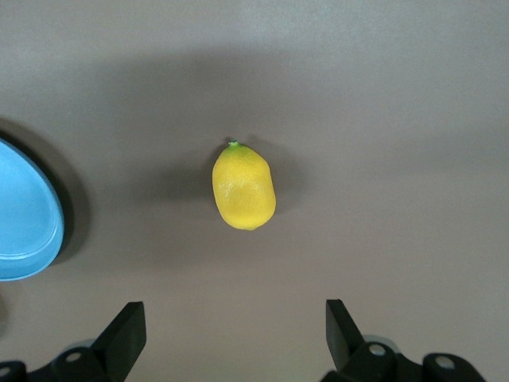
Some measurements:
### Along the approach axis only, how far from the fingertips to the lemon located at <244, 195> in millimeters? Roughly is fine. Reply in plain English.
126 mm from the fingertips.

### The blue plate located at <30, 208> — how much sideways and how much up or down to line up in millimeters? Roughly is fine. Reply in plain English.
It needs 248 mm left and 18 mm up.

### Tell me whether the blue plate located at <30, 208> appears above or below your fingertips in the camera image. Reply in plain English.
In the camera image, the blue plate located at <30, 208> is above the fingertips.

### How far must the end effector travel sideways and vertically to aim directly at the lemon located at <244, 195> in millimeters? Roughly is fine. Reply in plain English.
Approximately 1 mm right and 43 mm up.

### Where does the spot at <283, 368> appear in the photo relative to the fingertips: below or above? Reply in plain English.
In the photo, the spot at <283, 368> is below the fingertips.

